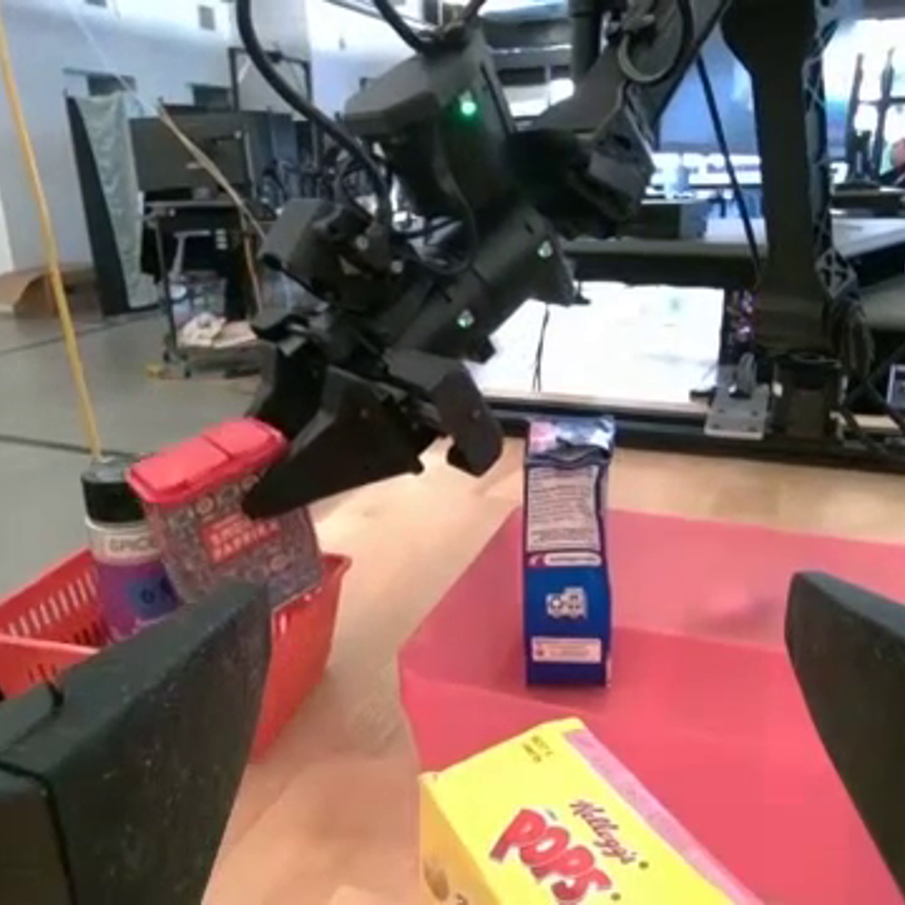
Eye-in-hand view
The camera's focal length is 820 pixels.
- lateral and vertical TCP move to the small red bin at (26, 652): Left: 195 millimetres; down: 144 millimetres.
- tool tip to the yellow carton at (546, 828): 70 millimetres.
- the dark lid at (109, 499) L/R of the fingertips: Left.
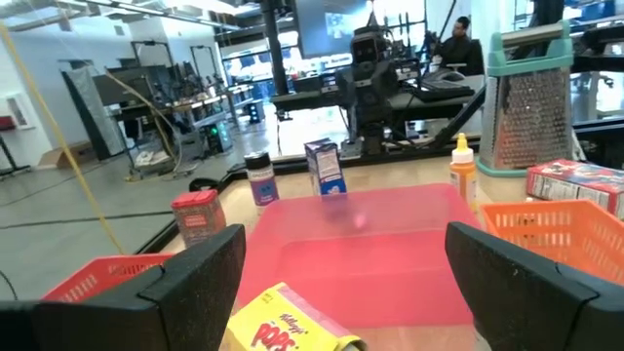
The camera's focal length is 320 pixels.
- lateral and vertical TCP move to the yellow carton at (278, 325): Left: 28 millimetres; down: 66 millimetres.
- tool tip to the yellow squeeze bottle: 383 millimetres.
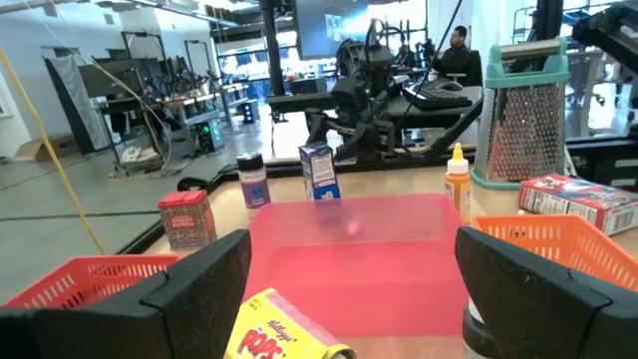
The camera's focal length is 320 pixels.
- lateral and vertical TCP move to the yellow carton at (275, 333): Left: 32 millimetres; down: 64 millimetres.
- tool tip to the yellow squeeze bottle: 382 millimetres.
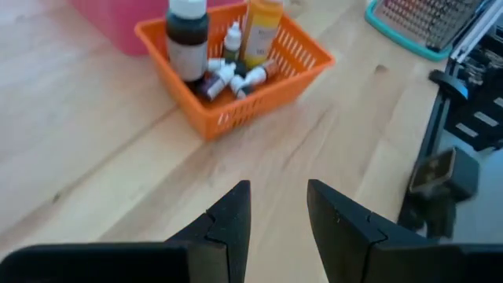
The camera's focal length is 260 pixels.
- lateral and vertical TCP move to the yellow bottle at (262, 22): Left: 2 millimetres; up: 82 millimetres.
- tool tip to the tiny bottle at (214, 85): 162 millimetres.
